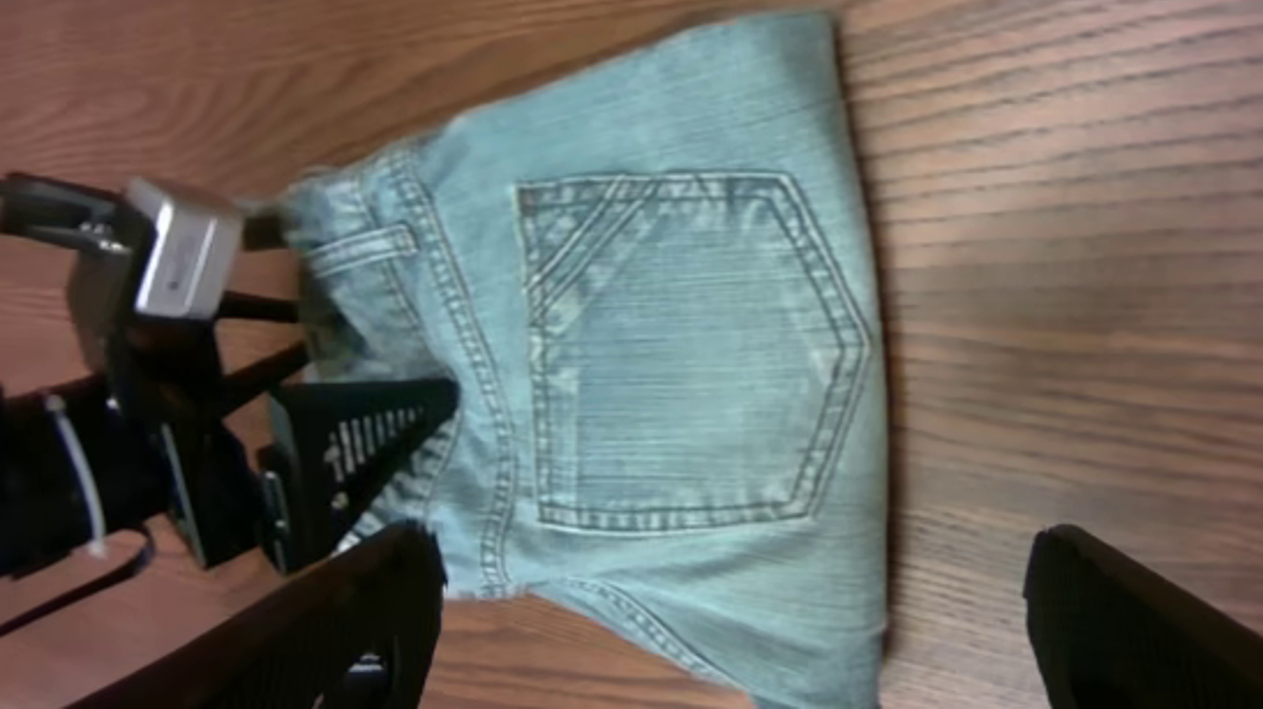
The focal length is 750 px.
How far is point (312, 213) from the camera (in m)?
0.33
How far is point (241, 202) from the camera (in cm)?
41.8
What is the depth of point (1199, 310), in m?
0.23
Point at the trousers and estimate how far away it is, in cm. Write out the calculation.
Pixel: (592, 255)
Edges: (549, 83), (654, 649)
Apparent size = √((654 − 549)² + (649 − 83)²) = 576 px
Physical size ≈ 22.9 cm
Distance = focal length × physical size / apparent size = 750 × 22.9 / 576 = 29.8 cm
